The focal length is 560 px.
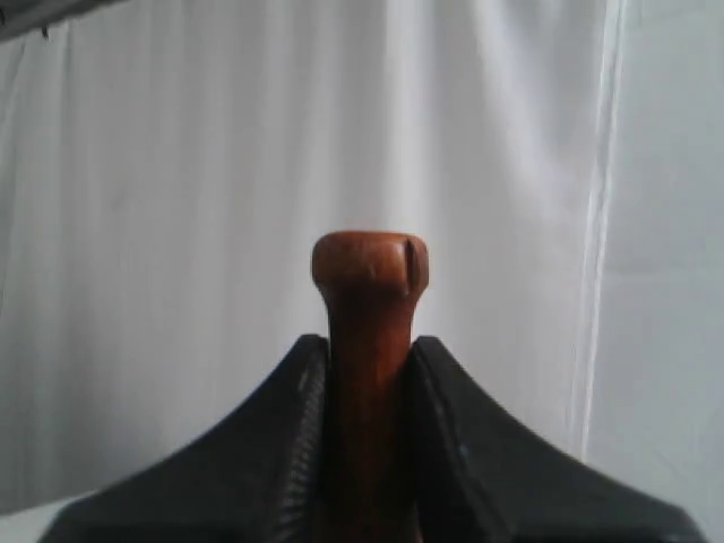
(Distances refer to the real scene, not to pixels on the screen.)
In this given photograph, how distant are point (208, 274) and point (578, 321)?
589 mm

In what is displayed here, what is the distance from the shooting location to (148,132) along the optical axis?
1.052 meters

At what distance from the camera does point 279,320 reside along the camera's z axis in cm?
84.6

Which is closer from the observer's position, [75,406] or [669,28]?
[669,28]

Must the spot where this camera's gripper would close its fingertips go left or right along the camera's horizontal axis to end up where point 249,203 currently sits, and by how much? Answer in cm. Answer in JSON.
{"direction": "left", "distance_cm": 18.0}

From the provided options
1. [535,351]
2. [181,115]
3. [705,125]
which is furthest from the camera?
[181,115]

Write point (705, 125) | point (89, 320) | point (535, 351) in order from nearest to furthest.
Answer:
1. point (705, 125)
2. point (535, 351)
3. point (89, 320)

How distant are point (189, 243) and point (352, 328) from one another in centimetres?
90.7

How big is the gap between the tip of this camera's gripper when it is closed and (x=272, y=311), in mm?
750

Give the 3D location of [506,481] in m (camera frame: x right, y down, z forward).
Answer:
(0.016, 0.026, 0.063)

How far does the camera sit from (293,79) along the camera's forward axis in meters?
0.851

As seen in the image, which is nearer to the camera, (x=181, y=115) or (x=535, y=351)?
(x=535, y=351)

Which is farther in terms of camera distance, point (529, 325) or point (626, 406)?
point (529, 325)

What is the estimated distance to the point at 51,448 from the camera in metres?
1.168

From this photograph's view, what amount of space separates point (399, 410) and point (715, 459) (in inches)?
23.84

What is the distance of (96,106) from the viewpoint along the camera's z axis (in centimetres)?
115.5

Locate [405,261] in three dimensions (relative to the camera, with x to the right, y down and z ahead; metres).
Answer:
(0.009, 0.003, 0.110)

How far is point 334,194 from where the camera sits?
79.9cm

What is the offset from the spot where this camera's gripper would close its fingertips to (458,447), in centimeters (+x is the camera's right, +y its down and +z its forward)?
(1.1, -0.8, -4.8)

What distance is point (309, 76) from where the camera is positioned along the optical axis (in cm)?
83.4

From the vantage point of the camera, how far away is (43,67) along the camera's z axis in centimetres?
128.5

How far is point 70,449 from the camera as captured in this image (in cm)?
113.2

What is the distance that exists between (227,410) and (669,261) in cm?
66.5

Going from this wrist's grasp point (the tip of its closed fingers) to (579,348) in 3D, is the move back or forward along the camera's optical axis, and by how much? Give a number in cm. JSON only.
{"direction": "forward", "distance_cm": 49.9}

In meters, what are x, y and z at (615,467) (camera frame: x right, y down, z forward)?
(0.270, 0.232, 0.597)

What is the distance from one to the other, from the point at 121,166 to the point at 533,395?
871 mm

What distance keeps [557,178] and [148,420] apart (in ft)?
2.637
